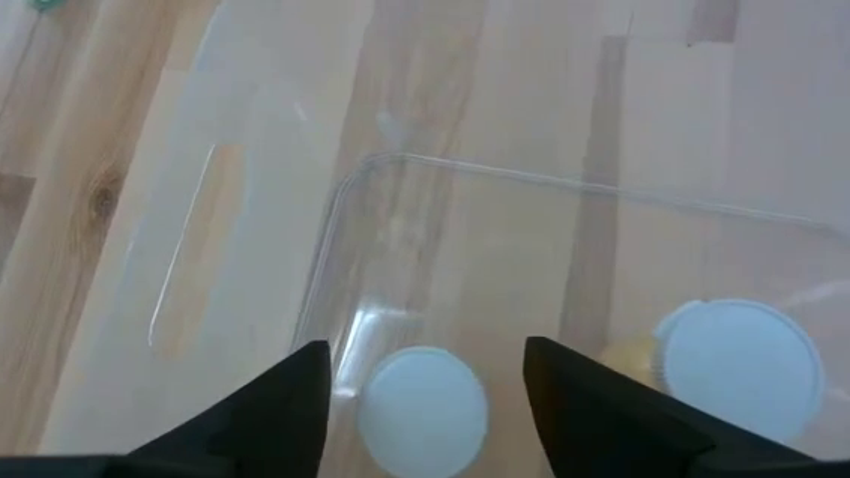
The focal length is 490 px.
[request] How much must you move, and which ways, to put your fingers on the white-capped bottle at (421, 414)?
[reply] left by 0.2 cm, down by 0.4 cm and back by 1.4 cm
